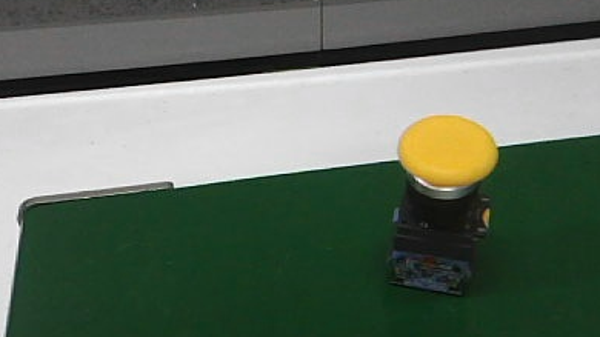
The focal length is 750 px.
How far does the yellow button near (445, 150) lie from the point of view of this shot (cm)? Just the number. 28.5
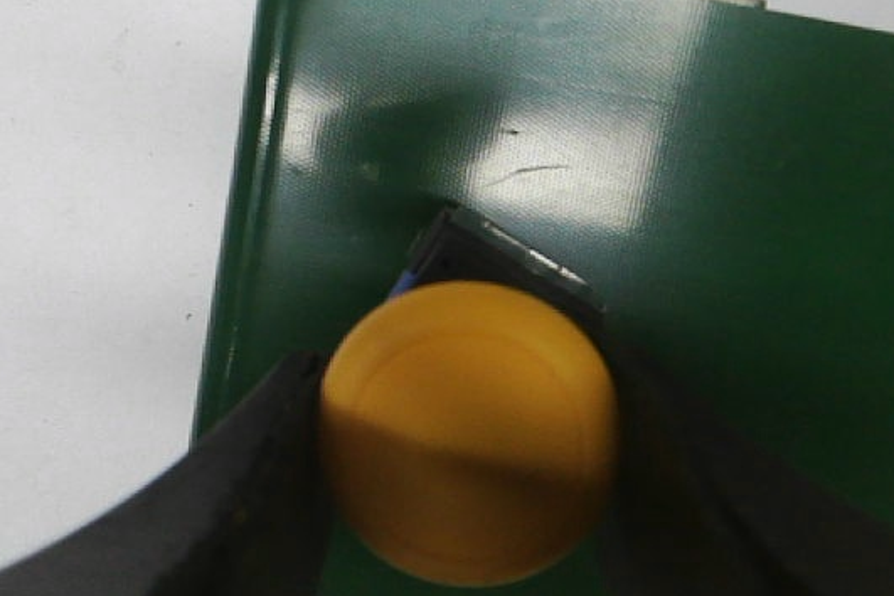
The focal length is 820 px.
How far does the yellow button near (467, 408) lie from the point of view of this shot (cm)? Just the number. 10.7
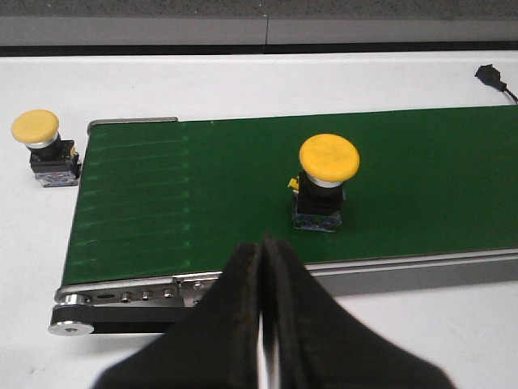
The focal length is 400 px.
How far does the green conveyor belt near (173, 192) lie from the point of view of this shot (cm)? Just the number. 32.1
